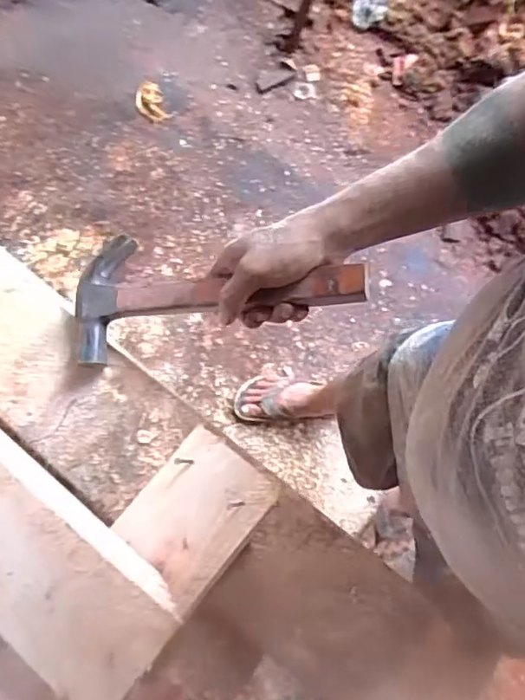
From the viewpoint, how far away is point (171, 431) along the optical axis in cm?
52.3

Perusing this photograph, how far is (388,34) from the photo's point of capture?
1600 millimetres

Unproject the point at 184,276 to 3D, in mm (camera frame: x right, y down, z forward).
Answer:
(-209, -195, 1485)

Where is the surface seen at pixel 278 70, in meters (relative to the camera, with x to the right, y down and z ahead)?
(0.047, -0.821, 1.637)

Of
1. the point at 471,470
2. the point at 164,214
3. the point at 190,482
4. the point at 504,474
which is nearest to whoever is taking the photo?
the point at 504,474

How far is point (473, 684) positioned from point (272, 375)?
96.1 centimetres

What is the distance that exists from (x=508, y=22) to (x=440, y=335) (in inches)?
52.31

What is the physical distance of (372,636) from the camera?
0.474 m

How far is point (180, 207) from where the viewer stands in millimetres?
1498

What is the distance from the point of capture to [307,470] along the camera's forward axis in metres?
1.320

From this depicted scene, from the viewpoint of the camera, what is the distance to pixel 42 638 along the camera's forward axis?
39.9 cm

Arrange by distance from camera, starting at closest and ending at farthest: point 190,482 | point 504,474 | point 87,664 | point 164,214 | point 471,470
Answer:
point 504,474
point 471,470
point 87,664
point 190,482
point 164,214

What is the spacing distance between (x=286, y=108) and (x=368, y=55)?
0.290 m

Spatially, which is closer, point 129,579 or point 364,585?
point 129,579

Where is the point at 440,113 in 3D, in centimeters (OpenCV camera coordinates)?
(49.8, -66.1, 155.8)

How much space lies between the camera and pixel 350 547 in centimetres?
50.4

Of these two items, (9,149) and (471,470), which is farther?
(9,149)

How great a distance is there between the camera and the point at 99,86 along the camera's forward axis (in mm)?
1563

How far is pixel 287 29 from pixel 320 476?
1.304 m

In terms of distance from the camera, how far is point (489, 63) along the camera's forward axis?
1518mm

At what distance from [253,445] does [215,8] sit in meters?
1.347

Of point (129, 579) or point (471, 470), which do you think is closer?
point (471, 470)

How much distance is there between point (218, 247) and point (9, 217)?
57.9 centimetres
